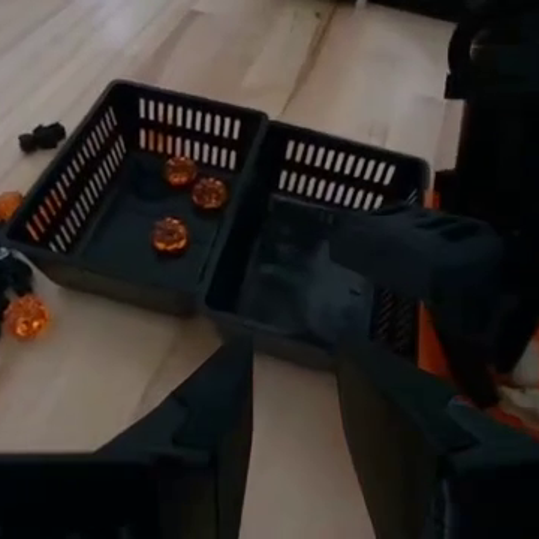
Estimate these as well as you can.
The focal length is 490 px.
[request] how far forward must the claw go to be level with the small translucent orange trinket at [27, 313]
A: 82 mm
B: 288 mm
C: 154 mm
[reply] C
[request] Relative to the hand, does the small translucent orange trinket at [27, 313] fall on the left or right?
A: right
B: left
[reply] B
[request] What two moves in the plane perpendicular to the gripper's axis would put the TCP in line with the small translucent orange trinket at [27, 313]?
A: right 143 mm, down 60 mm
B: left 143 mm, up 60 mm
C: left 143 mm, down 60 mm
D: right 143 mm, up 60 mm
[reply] C
